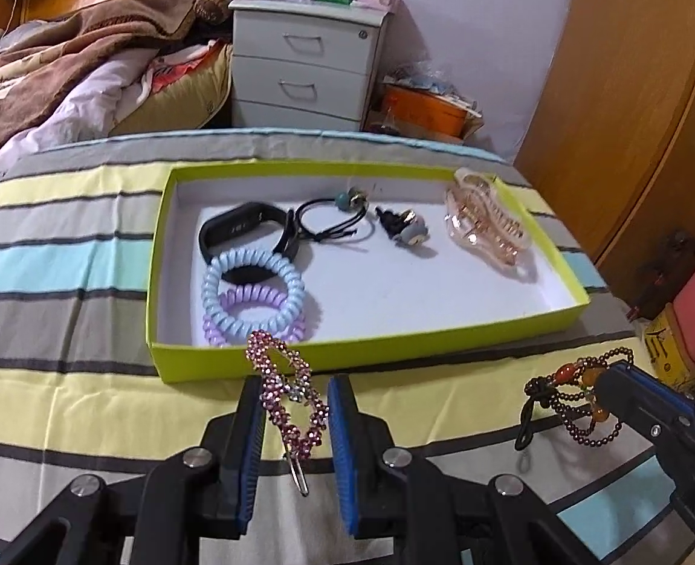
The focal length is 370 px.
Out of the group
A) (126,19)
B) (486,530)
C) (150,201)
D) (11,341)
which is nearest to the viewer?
(486,530)

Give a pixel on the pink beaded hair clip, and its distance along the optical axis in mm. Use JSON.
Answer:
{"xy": [284, 394], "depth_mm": 122}

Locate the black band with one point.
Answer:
[249, 234]

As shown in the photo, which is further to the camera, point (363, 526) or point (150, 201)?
point (150, 201)

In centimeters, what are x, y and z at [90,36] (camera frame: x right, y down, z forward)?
(-63.6, -65.8, 63.3)

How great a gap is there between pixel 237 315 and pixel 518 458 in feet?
0.588

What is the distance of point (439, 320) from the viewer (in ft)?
0.748

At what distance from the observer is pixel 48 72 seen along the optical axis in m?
0.562

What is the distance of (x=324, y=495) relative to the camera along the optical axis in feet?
0.482

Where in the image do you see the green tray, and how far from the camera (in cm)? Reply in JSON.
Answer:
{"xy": [421, 343], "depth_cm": 18.6}

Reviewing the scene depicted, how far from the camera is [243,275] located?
8.09 inches

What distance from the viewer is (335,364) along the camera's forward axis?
0.183 meters

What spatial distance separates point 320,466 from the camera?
0.514ft

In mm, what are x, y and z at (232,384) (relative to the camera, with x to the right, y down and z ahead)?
(-56, 51, 173)

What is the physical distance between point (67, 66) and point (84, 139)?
314 millimetres

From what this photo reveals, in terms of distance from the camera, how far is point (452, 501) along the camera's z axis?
0.219 feet

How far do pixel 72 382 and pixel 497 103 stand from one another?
1.513 meters

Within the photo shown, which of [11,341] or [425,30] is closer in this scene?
[11,341]

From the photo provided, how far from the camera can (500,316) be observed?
0.798 ft

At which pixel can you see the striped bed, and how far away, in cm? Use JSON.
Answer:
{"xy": [59, 400], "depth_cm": 13.9}

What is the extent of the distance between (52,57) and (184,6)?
42.0 cm
